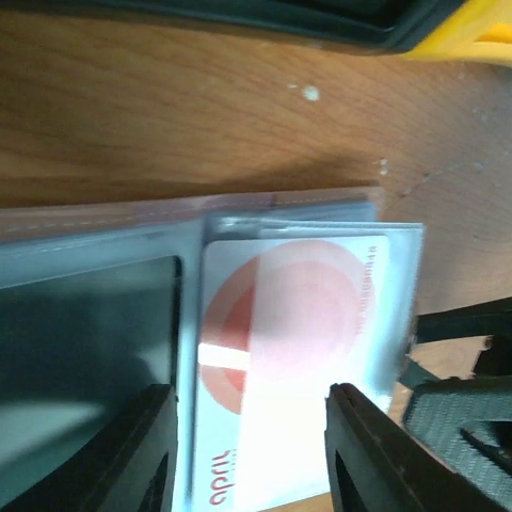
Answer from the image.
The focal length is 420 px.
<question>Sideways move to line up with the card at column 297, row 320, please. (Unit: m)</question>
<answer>0.013m to the right.</answer>
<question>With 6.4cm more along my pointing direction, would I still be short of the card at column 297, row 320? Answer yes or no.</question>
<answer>No.</answer>
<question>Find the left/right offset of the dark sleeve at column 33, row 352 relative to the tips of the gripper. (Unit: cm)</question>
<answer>4.3cm to the left.</answer>
